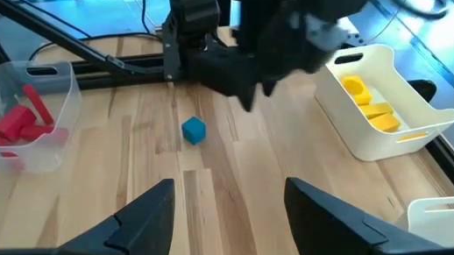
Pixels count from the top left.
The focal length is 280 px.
(1) Judging by the image, how wide do you think the cube at x=194, y=129 is (meters)?
Solution: 0.042
(2) Depth of the white bin at x=380, y=101 from the viewer (meters)?
Solution: 0.536
(3) Estimate the distance between the camera and the cube at x=194, y=129. Use meters.
Solution: 0.474
